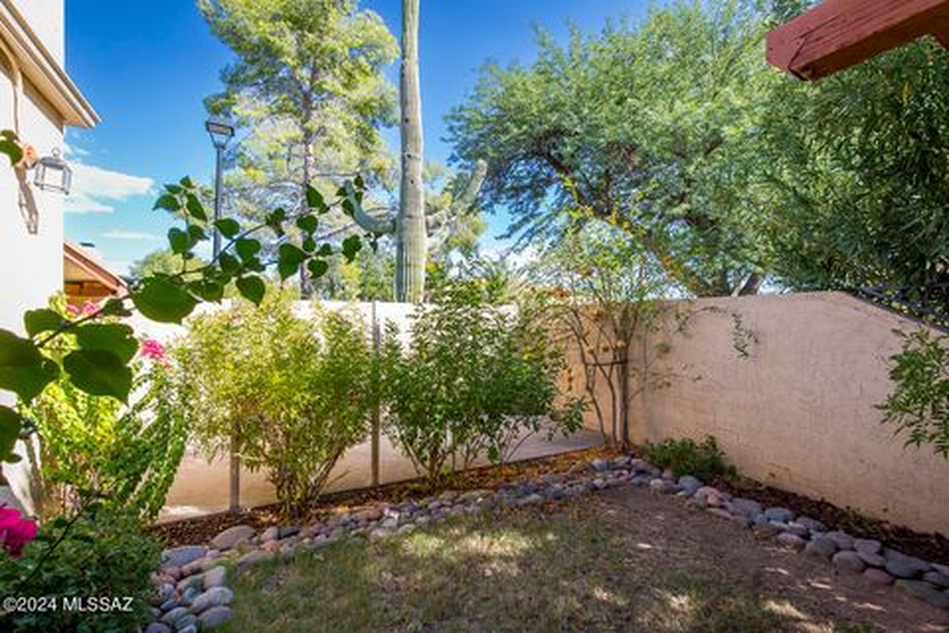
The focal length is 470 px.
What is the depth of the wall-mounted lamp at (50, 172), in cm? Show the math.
Endpoints: (56, 149), (56, 192)
Real size ≈ 25.5 cm
Size in pixels = 192 − 149 = 43 px
Depth = focal length × real size ÷ size in pixels = 470 × 25.5 ÷ 43 = 278.7 cm
